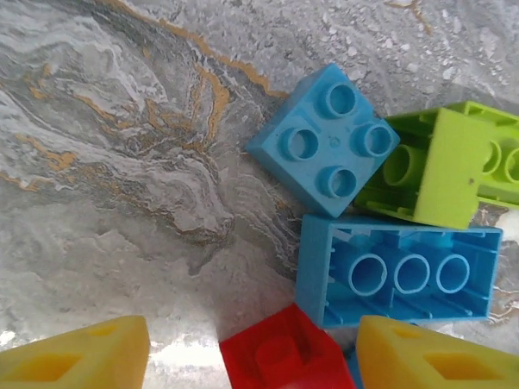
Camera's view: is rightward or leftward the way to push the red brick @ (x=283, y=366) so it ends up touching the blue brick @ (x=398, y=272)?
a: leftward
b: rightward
b

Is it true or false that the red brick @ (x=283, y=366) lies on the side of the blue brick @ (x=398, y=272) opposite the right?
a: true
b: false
a

